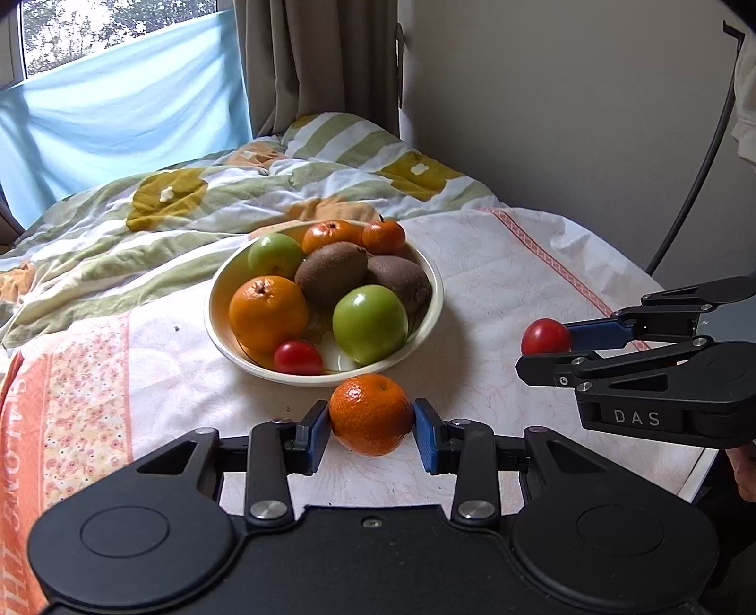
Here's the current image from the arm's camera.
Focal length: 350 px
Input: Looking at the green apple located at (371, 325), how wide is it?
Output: 5.2 centimeters.
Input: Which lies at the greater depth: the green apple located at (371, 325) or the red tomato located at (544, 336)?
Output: The green apple.
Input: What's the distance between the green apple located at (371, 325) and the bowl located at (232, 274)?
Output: 15.5 centimeters.
